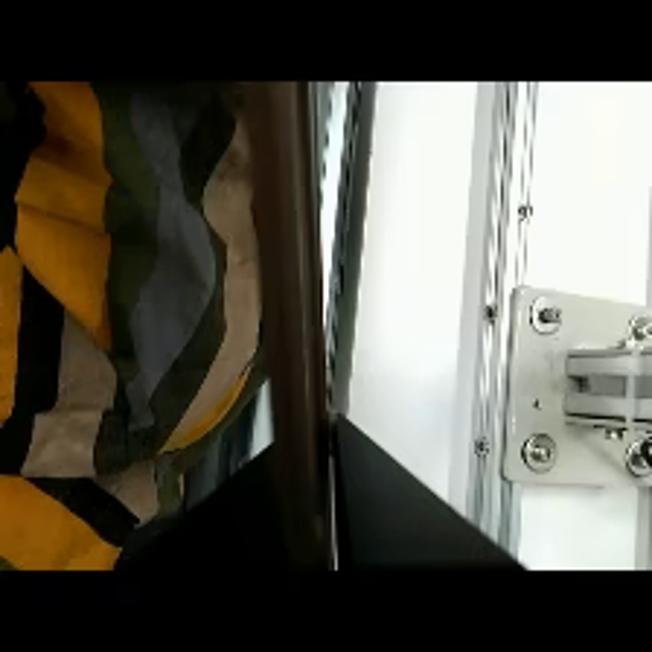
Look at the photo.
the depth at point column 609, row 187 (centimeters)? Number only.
39.6
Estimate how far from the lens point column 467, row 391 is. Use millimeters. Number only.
357
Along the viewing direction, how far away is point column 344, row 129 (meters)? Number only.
0.337
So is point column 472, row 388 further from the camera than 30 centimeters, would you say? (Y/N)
Y
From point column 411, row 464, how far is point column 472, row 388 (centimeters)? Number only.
5.1
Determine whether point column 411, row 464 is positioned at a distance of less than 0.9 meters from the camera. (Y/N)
Y
